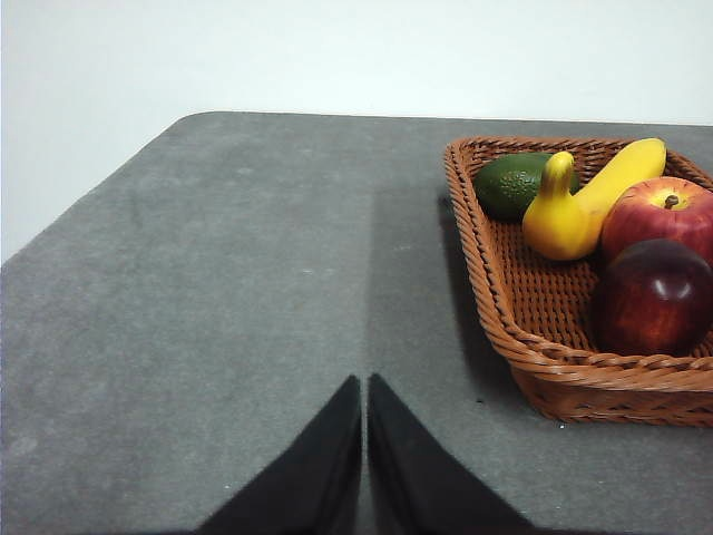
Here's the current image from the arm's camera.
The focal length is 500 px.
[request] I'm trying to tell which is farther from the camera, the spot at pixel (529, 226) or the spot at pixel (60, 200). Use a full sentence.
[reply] Comparing how far the spot at pixel (529, 226) and the spot at pixel (60, 200) are from the camera, the farther is the spot at pixel (60, 200).
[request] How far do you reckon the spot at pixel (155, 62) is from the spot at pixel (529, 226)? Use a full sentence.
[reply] The estimated distance from the spot at pixel (529, 226) to the spot at pixel (155, 62) is 565 mm.
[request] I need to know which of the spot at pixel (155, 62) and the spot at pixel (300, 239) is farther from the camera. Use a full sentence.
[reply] Between the spot at pixel (155, 62) and the spot at pixel (300, 239), the more distant from the lens is the spot at pixel (155, 62).
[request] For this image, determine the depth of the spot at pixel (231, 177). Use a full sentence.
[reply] The camera's distance to the spot at pixel (231, 177) comes out to 518 mm.
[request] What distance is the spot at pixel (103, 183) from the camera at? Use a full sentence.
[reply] The range from the camera to the spot at pixel (103, 183) is 502 mm.
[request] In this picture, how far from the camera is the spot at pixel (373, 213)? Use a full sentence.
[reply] The range from the camera to the spot at pixel (373, 213) is 456 mm.
